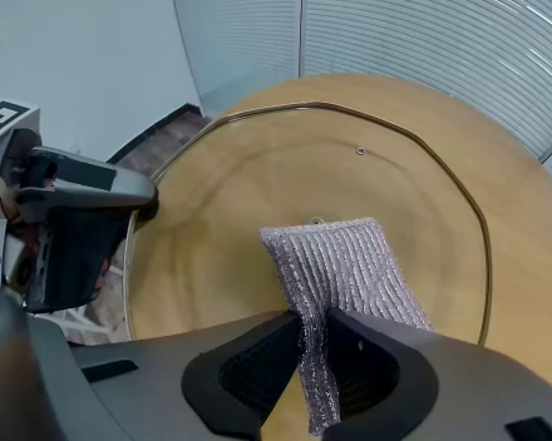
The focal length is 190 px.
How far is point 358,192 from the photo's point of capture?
0.699 feet

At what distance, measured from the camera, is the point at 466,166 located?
220 mm

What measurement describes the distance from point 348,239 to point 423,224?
0.460ft

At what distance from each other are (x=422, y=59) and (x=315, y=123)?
539 millimetres

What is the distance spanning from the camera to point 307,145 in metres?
0.263

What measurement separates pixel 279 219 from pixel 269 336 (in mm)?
139

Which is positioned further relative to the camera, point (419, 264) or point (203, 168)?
point (203, 168)

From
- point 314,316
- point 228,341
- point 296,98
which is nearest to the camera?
point 228,341

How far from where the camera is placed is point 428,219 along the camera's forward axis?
18.3 centimetres

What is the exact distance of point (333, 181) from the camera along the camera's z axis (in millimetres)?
226

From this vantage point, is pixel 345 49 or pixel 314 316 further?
pixel 345 49

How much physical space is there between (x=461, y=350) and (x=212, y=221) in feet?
0.743

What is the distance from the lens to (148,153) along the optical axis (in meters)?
1.457

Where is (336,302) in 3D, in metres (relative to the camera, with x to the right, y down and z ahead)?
(0.034, 0.049, 0.102)

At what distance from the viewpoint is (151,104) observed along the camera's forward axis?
1371 mm

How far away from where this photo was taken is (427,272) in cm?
15.4

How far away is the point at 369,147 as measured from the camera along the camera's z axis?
0.252 m

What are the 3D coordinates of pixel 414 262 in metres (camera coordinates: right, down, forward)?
(0.142, 0.045, 0.161)

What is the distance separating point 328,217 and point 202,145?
223 mm

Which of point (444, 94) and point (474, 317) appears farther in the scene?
point (444, 94)

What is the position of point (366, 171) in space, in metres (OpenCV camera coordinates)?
(0.120, -0.067, 0.229)

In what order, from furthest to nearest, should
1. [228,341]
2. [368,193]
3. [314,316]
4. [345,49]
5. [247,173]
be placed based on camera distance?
[345,49] → [247,173] → [368,193] → [314,316] → [228,341]

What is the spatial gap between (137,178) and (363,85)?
1.630 ft
